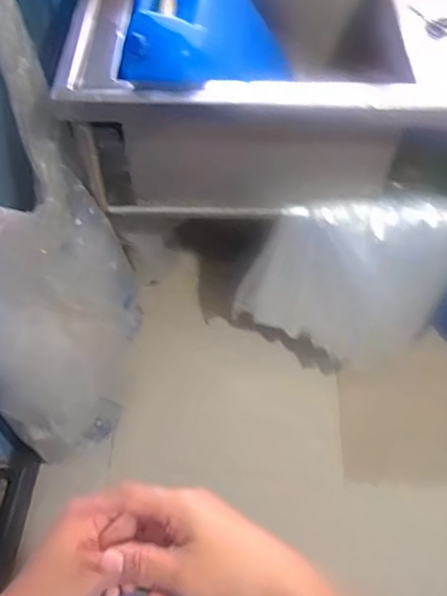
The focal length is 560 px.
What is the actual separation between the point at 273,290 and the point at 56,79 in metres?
0.685

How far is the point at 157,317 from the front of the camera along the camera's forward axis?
1740 mm

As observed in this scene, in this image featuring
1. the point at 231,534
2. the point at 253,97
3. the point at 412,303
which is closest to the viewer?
the point at 231,534

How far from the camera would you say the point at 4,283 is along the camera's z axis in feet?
2.967

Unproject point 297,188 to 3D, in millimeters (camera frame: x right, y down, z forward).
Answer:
(146, -221, 1096)

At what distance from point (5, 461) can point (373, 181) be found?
3.453 feet

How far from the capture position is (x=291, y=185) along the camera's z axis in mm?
1088

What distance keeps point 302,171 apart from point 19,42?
578 millimetres

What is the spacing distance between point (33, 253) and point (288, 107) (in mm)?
509

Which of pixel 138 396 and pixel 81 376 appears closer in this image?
pixel 81 376

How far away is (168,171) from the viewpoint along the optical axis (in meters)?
1.037

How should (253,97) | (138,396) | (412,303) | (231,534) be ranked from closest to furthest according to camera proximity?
(231,534), (253,97), (412,303), (138,396)

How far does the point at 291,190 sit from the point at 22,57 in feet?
1.870

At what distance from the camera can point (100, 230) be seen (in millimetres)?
1026

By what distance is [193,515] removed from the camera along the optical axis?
0.357 metres

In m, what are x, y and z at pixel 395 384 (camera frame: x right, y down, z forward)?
(0.534, 0.263, 1.767)

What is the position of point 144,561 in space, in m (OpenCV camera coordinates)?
(-0.048, 0.159, 0.350)

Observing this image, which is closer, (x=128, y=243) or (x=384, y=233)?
(x=384, y=233)

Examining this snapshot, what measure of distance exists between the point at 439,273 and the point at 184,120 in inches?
26.59

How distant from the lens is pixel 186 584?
0.337 m

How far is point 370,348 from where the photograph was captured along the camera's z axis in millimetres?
1414

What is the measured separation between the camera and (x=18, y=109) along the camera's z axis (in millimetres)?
1023

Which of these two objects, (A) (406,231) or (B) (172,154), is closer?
(B) (172,154)
